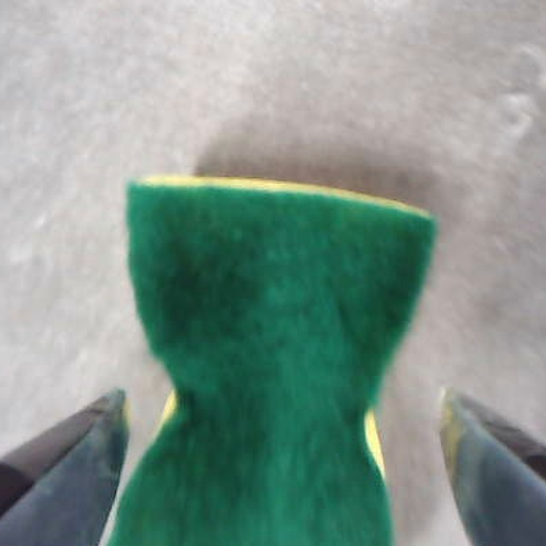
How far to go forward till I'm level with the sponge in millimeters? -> 6 millimetres.
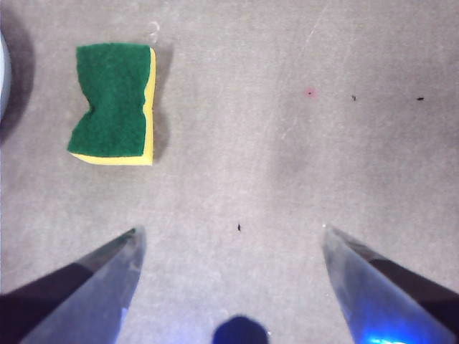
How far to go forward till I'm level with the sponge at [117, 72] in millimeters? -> 179 millimetres.
